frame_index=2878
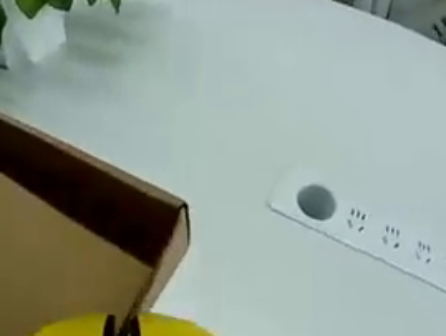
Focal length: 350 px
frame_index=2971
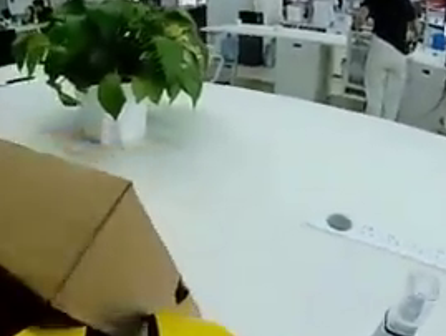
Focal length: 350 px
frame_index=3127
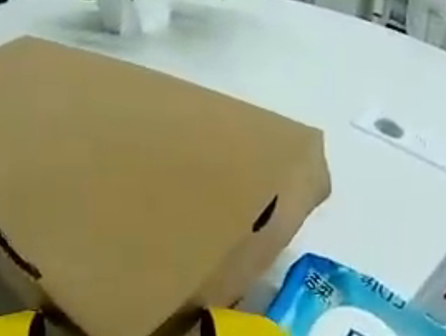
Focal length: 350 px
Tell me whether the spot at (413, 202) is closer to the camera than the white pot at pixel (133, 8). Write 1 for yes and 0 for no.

1

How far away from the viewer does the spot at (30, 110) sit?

7.1 inches

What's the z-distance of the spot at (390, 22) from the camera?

98.9 inches

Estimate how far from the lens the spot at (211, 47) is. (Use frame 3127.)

21.3 inches

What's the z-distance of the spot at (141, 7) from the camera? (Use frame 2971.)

21.5 inches

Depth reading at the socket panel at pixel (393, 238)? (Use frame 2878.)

12.7 inches

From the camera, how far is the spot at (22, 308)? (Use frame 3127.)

6.8 inches

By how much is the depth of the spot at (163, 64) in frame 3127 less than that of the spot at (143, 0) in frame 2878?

6.7 inches

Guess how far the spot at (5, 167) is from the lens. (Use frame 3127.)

5.5 inches

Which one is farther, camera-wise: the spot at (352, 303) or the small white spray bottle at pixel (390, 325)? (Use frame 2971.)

the spot at (352, 303)

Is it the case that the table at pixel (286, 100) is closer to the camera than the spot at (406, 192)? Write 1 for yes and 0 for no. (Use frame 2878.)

0

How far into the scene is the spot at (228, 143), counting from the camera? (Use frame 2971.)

27.7 inches

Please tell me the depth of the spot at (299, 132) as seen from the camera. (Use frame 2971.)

31.0 inches

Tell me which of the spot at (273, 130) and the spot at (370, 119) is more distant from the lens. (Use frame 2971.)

the spot at (370, 119)

